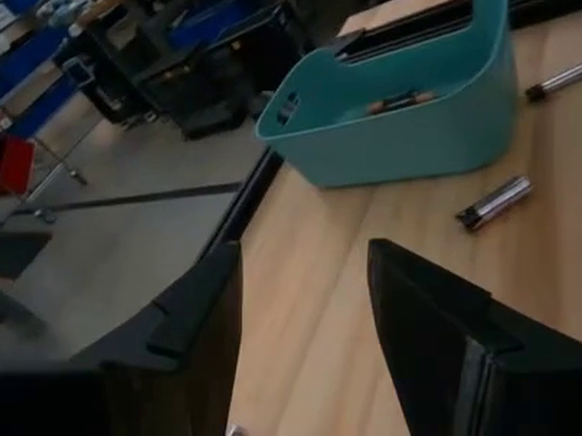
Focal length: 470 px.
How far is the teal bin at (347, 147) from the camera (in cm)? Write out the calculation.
Real span ≈ 18.6 cm
Edges: (278, 152), (513, 66)
Apparent span = √((513 − 278)² + (152 − 66)²) = 250 px
Depth = focal length × real span / apparent span = 470 × 18.6 / 250 = 35.0 cm
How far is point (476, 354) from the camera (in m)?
0.061
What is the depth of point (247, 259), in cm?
42.4
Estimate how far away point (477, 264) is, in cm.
28.7
